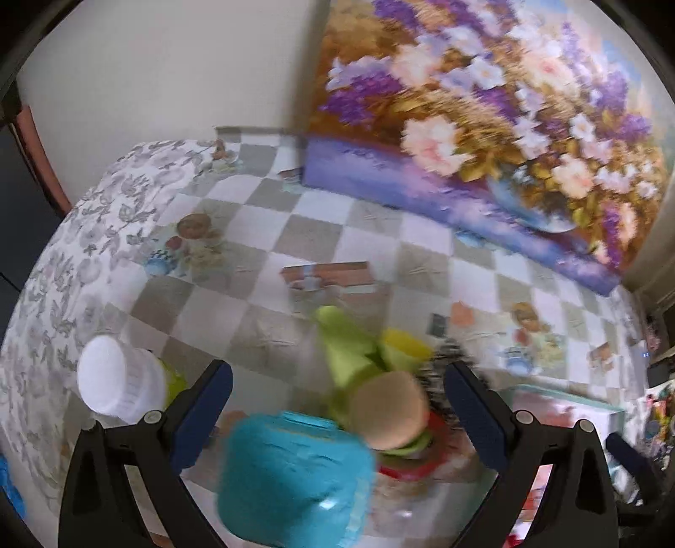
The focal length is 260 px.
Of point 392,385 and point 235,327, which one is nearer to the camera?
point 392,385

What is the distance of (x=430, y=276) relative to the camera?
0.27 metres

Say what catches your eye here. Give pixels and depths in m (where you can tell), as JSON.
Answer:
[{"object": "lime-green cloth", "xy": [346, 350], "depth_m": 0.169}, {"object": "checkered tablecloth", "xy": [236, 295], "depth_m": 0.247}, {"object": "white ribbed container", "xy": [118, 387]}, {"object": "burger plush", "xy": [388, 415], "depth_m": 0.130}, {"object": "teal plush", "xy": [291, 476], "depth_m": 0.104}]

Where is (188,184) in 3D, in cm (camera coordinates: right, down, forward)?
(-22.7, -16.2, 32.7)

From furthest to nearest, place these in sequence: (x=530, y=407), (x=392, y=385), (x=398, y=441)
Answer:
(x=530, y=407) → (x=392, y=385) → (x=398, y=441)

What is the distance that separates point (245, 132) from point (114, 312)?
316 mm

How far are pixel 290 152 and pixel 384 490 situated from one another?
42.9 cm

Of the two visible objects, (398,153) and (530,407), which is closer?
(530,407)

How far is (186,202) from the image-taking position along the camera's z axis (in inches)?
12.05

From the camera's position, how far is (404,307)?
0.25 metres

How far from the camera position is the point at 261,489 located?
0.325 ft

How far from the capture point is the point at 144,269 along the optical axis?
0.25 metres

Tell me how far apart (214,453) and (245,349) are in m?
0.10

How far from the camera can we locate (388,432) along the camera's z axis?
0.410 feet

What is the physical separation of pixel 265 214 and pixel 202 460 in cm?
27.8

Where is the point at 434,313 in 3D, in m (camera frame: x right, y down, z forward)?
(0.101, 0.024, 0.253)

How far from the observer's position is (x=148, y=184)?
327mm

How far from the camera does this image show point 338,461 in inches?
4.37
